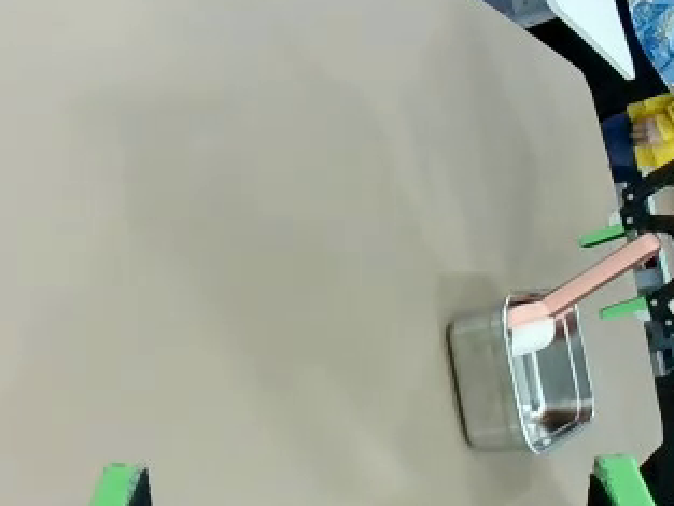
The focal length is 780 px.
Distance of point (x=405, y=483) from the lens?
[A] 37.3 inches
[B] 11.0 inches
[C] 20.2 inches
C
does the camera sit more than 10 inches from point (x=59, y=214)
[A] No
[B] Yes
B
How do point (x=1, y=121) and point (x=263, y=470) compare, which is closer to the camera?
[A] point (x=263, y=470)
[B] point (x=1, y=121)
B
Range to point (x=457, y=496)?
[A] 11.6 inches
[B] 22.2 inches
B
Can you measure point (x=263, y=470) to point (x=457, y=496)?
[A] 6.0 inches
[B] 8.5 inches
B
How far is point (x=558, y=134) from me, looking through this camera?
[A] 18.2 inches
[B] 38.3 inches
B
Could you tell me how far apart point (x=470, y=384) and point (x=59, y=214) really are?
[A] 14.1 inches
[B] 4.8 inches
[C] 24.0 inches
[D] 8.2 inches
A
Length of the straight line joining point (x=1, y=121) and point (x=405, y=483)?
[A] 4.2 inches
[B] 7.6 inches
[C] 13.7 inches
C
